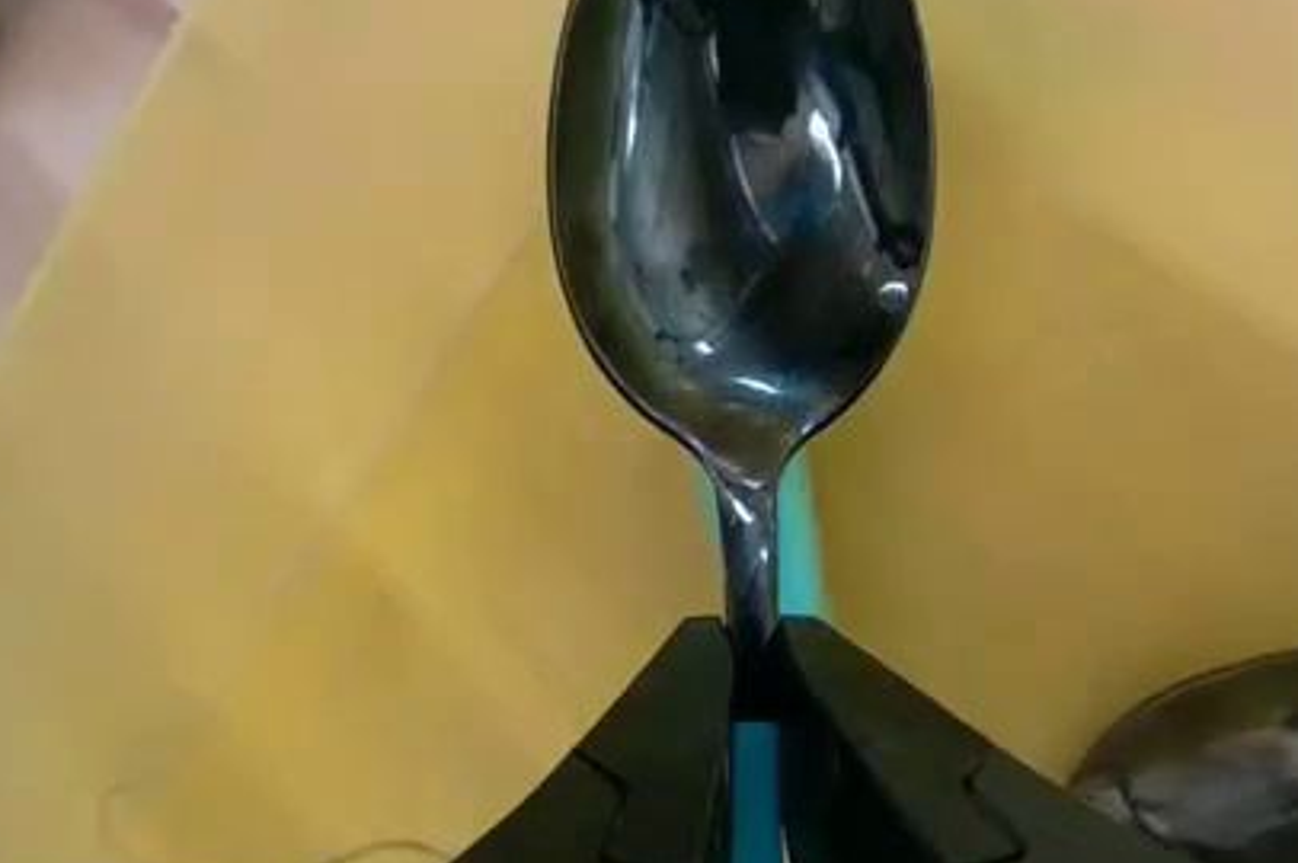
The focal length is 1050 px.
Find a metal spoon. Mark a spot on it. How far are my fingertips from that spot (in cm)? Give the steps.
Where the fingertips would meet: at (773, 677), depth ≈ 10.9 cm
Metal spoon: at (743, 190), depth ≈ 10.1 cm
Ahead = object depth - fingertip depth = 10.1 - 10.9 = -0.8 cm
Right of the fingertips ≈ -0.4 cm
Down from the fingertips ≈ -4.9 cm
Distance = √(ahead² + right² + down²) = √((-0.8)² + (-0.4)² + (-4.9)²) = 5.0 cm
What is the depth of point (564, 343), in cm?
17.1
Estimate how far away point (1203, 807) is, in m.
0.12
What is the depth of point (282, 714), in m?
0.19
